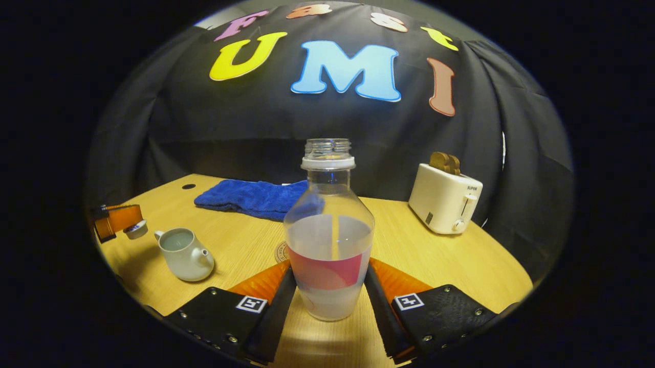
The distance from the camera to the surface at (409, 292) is 73 mm.
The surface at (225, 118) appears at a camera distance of 509 mm.
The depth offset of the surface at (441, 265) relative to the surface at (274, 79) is -237 mm.
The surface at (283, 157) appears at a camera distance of 555 mm.
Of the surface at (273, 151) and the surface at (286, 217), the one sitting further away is the surface at (273, 151).
